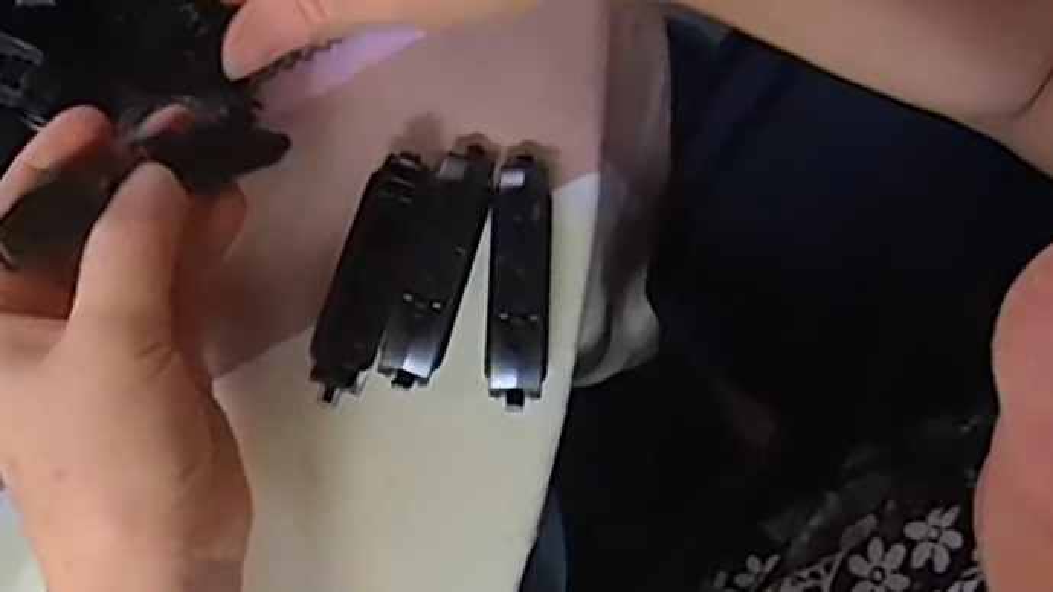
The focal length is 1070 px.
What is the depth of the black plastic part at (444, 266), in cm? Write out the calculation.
Endpoints: (472, 146), (402, 388)
True size: about 7.7 cm
Apparent size = sqrt((472 - 402)^2 + (388 - 146)^2) = 252 px
Depth = focal length * true size / apparent size = 1070 * 7.7 / 252 = 32.7 cm
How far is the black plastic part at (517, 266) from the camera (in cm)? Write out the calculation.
Endpoints: (525, 154), (514, 409)
True size: about 7.9 cm
Apparent size = sqrt((525 - 514)^2 + (409 - 154)^2) = 255 px
Depth = focal length * true size / apparent size = 1070 * 7.9 / 255 = 33.1 cm
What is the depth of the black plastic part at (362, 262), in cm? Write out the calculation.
Endpoints: (407, 152), (325, 403)
True size: about 8.1 cm
Apparent size = sqrt((407 - 325)^2 + (403 - 152)^2) = 264 px
Depth = focal length * true size / apparent size = 1070 * 8.1 / 264 = 32.8 cm
